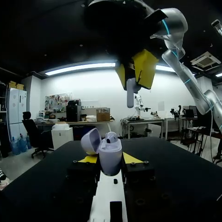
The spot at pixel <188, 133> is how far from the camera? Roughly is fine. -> 2.5 metres
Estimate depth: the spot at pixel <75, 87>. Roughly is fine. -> 3.2 metres
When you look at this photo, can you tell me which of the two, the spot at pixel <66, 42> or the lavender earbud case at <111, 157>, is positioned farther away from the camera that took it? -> the spot at pixel <66, 42>
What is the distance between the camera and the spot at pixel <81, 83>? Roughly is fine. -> 3.2 metres
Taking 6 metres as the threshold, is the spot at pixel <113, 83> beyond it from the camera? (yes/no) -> no
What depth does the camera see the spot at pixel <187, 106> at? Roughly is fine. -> 3.1 metres
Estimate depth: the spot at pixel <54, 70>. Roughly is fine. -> 2.7 metres
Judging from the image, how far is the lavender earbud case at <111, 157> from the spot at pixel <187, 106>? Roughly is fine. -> 4.3 metres
